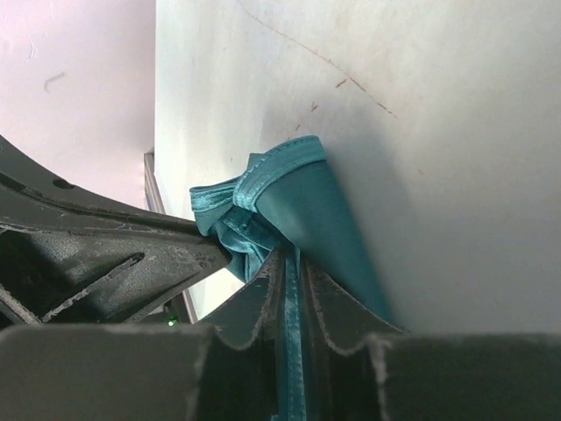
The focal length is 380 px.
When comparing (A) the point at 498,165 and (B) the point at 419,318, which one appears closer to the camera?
(A) the point at 498,165

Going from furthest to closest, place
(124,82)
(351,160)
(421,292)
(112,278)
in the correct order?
(124,82) → (112,278) → (351,160) → (421,292)

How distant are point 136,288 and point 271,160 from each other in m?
0.087

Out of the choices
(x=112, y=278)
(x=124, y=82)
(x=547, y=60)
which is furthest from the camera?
(x=124, y=82)

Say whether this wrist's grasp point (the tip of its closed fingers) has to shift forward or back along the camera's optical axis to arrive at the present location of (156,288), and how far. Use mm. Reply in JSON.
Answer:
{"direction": "forward", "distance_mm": 20}

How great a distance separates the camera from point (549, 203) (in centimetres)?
7.2

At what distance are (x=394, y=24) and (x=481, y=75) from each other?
0.112 feet

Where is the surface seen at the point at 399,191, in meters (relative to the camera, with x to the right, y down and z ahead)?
(0.035, -0.006, 0.110)

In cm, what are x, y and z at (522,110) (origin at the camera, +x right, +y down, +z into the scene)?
(5.0, -2.1, 7.5)

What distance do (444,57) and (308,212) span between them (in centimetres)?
6.1

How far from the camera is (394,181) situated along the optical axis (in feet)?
0.364

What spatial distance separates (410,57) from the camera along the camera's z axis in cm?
10.0

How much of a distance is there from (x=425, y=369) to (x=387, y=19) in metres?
0.104

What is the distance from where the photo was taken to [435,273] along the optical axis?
0.329 feet

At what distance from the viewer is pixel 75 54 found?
0.490m

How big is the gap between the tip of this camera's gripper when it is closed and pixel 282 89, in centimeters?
7.4

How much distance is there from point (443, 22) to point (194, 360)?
0.095 metres

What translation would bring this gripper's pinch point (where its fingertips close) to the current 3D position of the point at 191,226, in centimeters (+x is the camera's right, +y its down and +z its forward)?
(-4.3, -1.0, 1.7)

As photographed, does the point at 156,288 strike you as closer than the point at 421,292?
No

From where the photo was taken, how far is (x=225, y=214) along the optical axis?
15.3 cm

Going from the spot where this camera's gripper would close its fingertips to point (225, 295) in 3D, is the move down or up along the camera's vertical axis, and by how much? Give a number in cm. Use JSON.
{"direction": "down", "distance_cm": 4.7}

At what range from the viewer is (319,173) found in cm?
13.2

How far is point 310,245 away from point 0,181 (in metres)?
0.135

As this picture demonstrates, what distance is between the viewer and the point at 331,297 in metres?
0.093

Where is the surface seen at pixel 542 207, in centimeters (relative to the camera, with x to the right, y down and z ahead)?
(5.3, -0.1, 7.3)

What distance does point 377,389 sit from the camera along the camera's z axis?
0.098 feet
